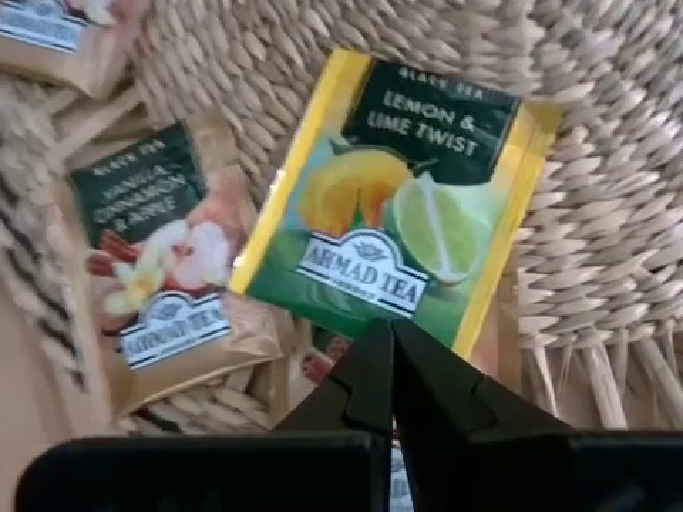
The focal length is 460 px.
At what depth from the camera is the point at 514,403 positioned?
65mm

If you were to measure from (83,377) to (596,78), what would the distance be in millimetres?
169

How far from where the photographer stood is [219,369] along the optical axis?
0.129 m

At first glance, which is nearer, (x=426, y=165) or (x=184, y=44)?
(x=426, y=165)

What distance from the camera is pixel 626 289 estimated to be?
0.114 meters

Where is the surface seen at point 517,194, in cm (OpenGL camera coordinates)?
(4.6, 1.6, -11.9)

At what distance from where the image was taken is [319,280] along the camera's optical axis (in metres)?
0.122

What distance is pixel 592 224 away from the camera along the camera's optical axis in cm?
11.8

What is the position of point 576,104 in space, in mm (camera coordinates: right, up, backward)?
(64, 41, -123)

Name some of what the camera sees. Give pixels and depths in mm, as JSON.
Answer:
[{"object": "yellow-green lemon-lime sachet", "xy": [386, 214], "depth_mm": 122}, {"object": "vanilla-cinnamon sachet", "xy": [167, 285], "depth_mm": 133}]

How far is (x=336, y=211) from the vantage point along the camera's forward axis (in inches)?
4.92

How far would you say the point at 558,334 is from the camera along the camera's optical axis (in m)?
0.116

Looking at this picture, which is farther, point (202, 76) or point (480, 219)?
point (202, 76)

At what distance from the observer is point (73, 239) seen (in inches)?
5.57

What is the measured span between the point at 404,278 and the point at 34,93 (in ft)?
0.443

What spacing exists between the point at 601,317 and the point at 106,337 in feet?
0.446

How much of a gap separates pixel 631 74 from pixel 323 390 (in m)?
0.117
